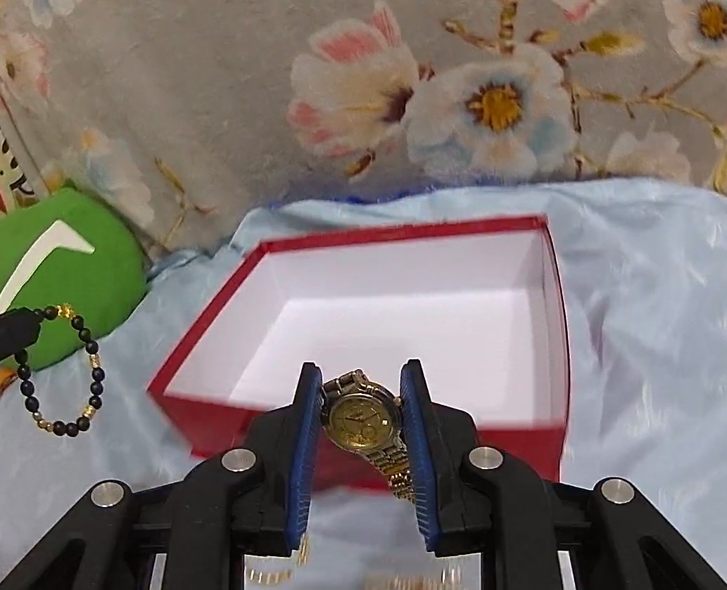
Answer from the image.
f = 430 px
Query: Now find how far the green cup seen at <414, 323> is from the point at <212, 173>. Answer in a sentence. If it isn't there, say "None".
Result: None
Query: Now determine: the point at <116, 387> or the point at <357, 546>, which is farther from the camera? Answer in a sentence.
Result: The more distant is the point at <116, 387>.
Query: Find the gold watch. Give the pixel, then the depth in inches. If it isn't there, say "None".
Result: <360, 420>, 4.6 inches
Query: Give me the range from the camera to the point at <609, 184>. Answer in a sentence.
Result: The camera is 19.7 inches from the point at <609, 184>.
